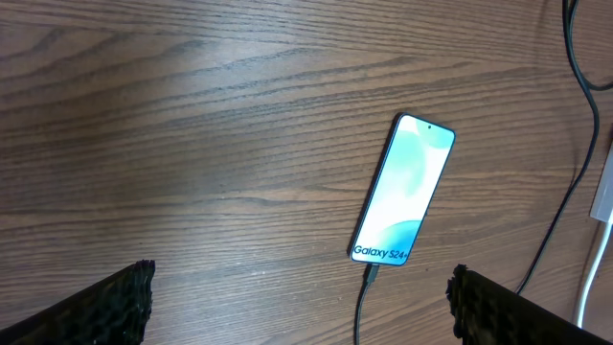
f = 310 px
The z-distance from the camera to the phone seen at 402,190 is 31.8 centimetres.
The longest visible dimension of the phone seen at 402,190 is 15.5 centimetres.
